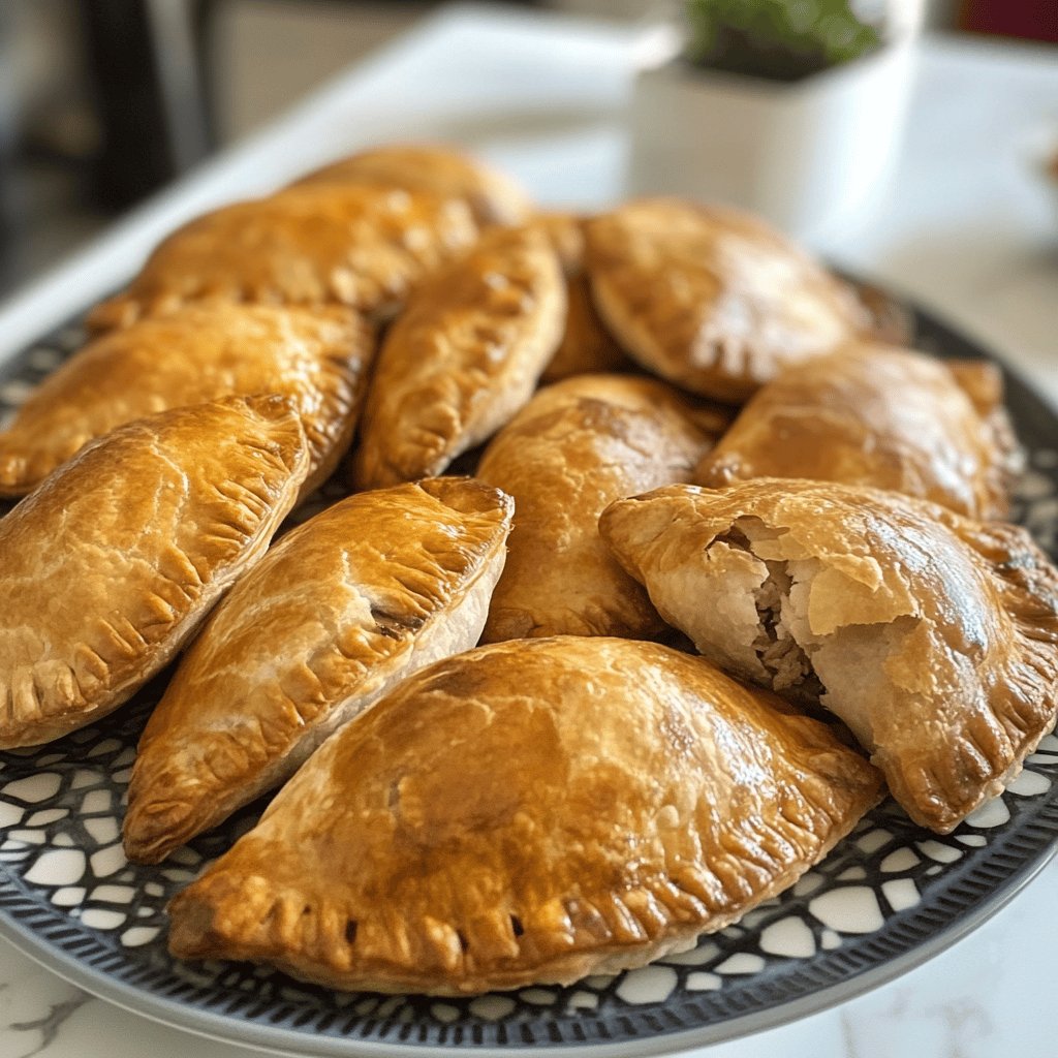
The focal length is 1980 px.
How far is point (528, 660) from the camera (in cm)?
48.2
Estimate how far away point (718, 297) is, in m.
0.62
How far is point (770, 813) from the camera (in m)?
0.47
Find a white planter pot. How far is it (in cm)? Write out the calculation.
Location: (773, 138)
Edges: (632, 145), (901, 130)
Size in pixels = √((901 - 632)² + (145 - 130)²) = 269 px
Real size ≈ 11.0 cm
Depth = focal length × real size / size in pixels = 1980 × 11.0 / 269 = 81.0 cm
